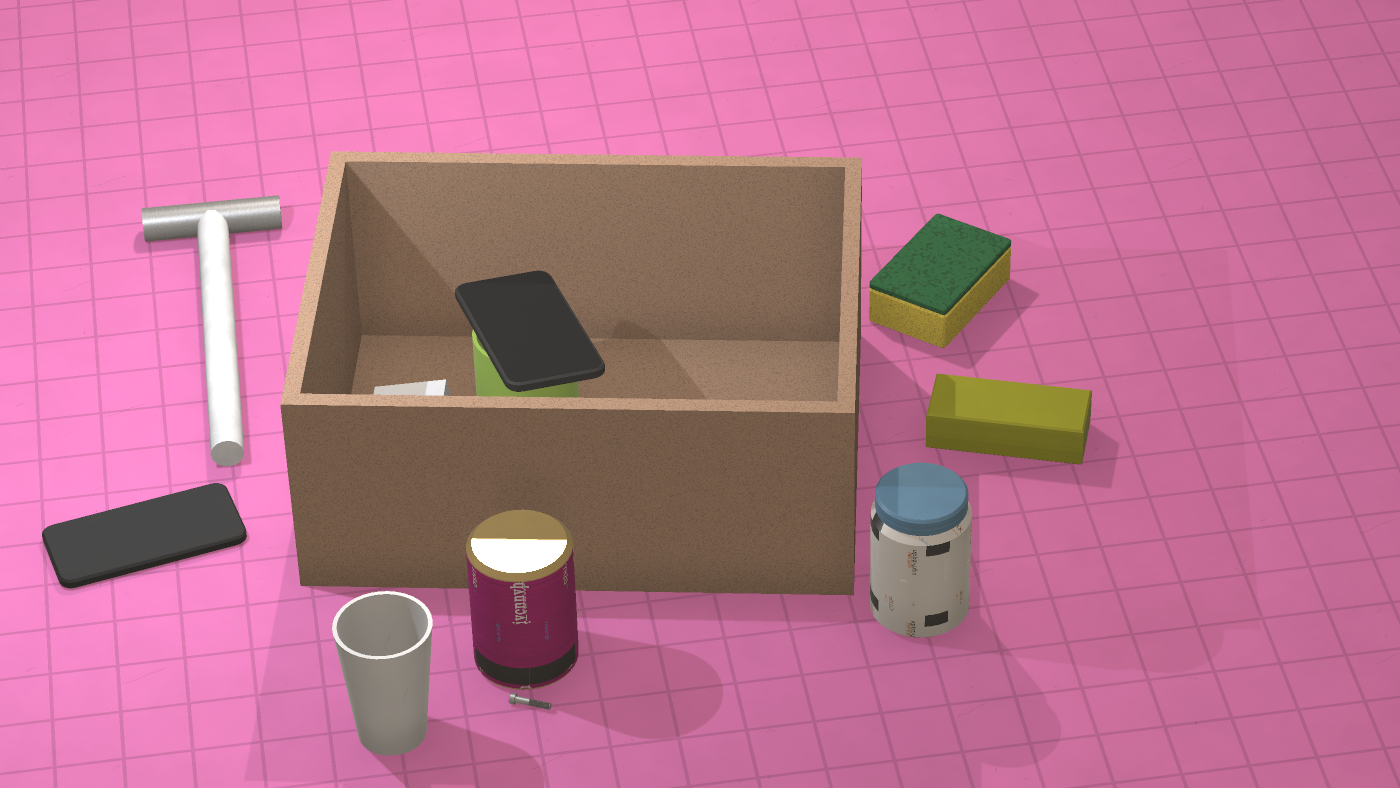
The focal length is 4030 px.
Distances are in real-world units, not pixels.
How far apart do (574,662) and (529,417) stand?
7.01 inches

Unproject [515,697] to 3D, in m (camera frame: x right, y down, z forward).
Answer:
(-0.129, 0.212, 2.811)

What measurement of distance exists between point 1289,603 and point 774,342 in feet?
1.55

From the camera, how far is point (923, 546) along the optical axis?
9.174ft

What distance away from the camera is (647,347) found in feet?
10.22

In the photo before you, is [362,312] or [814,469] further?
[362,312]

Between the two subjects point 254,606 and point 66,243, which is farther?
point 66,243

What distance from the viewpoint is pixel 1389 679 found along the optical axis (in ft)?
9.24

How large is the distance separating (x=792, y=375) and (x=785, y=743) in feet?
1.31

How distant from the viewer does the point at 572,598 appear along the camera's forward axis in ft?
9.19

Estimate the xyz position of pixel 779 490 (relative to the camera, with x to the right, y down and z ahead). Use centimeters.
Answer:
(5.6, 6.8, 283.5)

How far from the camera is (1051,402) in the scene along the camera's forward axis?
9.862 feet

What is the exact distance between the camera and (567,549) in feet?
9.11

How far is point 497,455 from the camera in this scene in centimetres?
282.7

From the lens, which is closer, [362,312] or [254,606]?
[254,606]

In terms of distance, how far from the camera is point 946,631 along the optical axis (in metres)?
2.85

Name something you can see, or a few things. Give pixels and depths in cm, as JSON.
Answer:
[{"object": "block", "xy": [1008, 418], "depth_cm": 299.3}, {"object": "cup", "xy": [386, 668], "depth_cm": 271.3}]

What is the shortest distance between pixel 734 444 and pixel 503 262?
1.149ft
